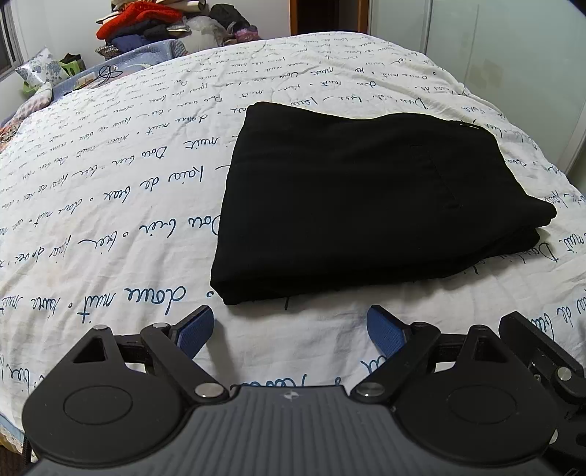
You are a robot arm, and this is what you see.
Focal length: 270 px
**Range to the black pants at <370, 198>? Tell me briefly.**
About 17.9 centimetres.

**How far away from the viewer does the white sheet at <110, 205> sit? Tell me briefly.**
23.1 centimetres.

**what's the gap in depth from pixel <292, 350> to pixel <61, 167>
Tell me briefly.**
That's about 15.6 centimetres.

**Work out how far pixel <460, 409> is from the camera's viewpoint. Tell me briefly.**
4.7 centimetres or so.

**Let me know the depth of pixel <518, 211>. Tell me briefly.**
Roughly 15.5 centimetres.

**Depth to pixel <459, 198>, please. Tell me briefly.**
It's roughly 17.4 centimetres from the lens.

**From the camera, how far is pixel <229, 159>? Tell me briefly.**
It's roughly 26.1 centimetres from the lens.

